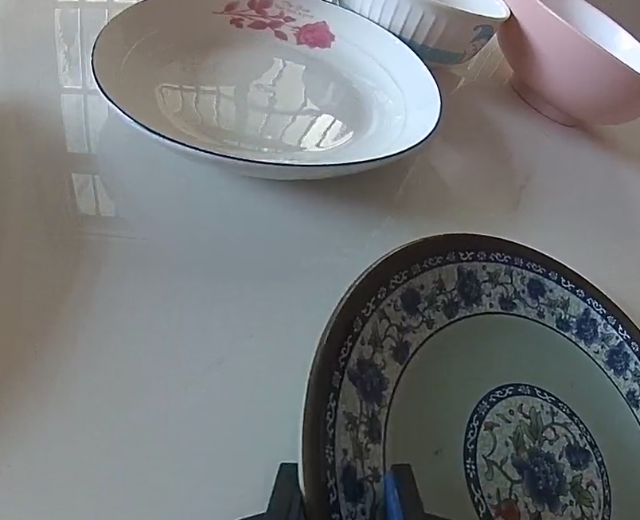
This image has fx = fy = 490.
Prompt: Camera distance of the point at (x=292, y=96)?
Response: Roughly 25.0 centimetres from the viewpoint.

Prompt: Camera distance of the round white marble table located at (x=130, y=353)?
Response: Roughly 14.7 centimetres from the viewpoint.

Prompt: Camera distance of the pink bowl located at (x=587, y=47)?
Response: Roughly 24.9 centimetres from the viewpoint.

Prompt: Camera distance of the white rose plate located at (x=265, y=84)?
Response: Roughly 25.2 centimetres from the viewpoint.

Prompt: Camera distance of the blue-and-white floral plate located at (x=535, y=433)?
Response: Roughly 16.1 centimetres from the viewpoint.

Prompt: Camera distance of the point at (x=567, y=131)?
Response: Roughly 33.1 centimetres from the viewpoint.

